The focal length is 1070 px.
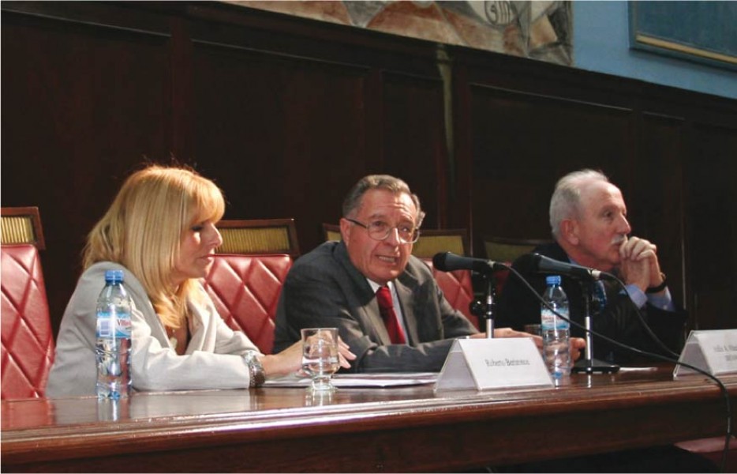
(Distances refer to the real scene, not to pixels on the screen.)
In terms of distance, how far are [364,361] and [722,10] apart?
458cm

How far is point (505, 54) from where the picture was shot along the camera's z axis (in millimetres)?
5430

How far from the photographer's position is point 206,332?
2.71m

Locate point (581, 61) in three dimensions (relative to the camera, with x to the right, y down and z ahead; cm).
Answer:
(115, -95, 579)

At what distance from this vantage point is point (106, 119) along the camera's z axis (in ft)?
13.0

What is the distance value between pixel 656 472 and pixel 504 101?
330 centimetres

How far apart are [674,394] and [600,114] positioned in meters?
4.14

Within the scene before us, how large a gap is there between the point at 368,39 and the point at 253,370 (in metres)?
2.83

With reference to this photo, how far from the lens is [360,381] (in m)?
2.11

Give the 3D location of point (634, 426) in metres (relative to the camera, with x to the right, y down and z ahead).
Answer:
(0.46, 0.33, 1.85)

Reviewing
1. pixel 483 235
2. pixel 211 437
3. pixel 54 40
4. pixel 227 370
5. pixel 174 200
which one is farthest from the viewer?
pixel 483 235

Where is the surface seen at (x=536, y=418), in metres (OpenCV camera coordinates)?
(0.27, 0.28, 1.68)

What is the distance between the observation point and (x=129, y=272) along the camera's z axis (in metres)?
2.58

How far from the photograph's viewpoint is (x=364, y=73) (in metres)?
4.88

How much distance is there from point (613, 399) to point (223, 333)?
131 cm

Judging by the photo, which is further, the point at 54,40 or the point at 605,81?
the point at 605,81

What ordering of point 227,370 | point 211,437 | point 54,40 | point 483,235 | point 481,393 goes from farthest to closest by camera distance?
point 483,235 → point 54,40 → point 227,370 → point 481,393 → point 211,437

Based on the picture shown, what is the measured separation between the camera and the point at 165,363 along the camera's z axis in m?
2.32

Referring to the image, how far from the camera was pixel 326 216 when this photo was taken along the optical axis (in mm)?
4641

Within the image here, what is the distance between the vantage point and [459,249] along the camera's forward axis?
404 cm

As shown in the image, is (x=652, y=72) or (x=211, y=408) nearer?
(x=211, y=408)

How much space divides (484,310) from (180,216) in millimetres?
810
